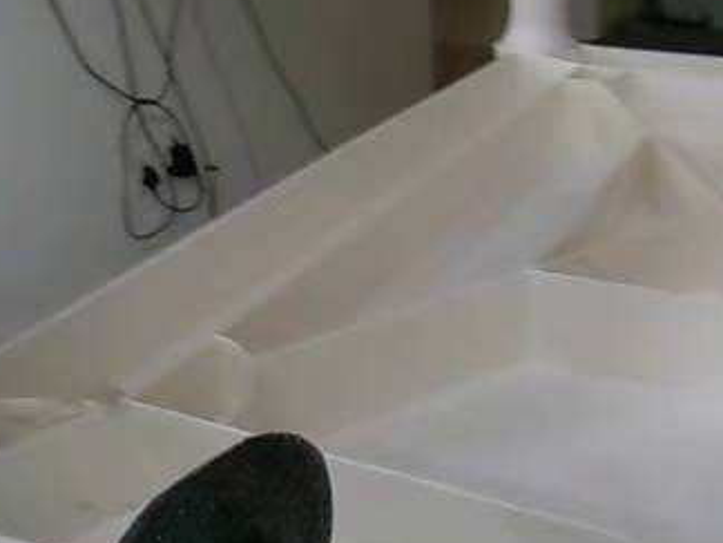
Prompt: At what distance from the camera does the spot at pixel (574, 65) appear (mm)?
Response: 527 millimeters

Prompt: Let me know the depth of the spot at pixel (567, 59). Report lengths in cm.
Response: 54.0 centimeters

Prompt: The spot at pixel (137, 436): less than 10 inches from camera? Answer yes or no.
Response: yes

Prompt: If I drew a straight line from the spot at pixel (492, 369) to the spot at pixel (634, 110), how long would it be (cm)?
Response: 26.6 centimeters

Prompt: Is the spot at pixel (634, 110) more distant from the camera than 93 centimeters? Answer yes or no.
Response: no

